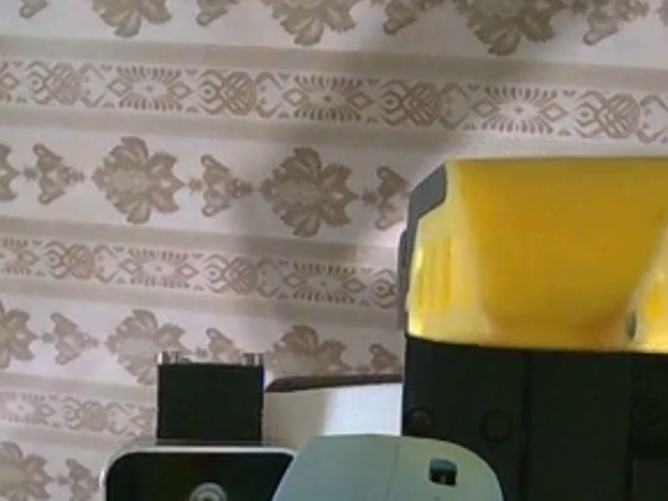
please estimate depth for the spot at <47, 17>
In millimeters, please. Leave out the unit. -> 681
By what amount is the spot at <49, 472> deeper than the spot at <479, 479> in millimeters? Leave out the unit. -> 717
From the camera, how far is the spot at <377, 349> in millimeters? Leave out the unit. -> 710
For this image, determine the depth of the spot at <470, 86>. In millimeters, please. Leave out the unit. -> 637
How distant is the spot at <470, 86> from the spot at <516, 485> in millimeters? Leave out the unit. -> 499
From this vantage point, how far off is the spot at <516, 485> in millimeters? Leave out the unit. -> 168
Estimate the distance from the camera to the spot at <297, 481>. In millimeters, please. Leave out the unit. -> 92
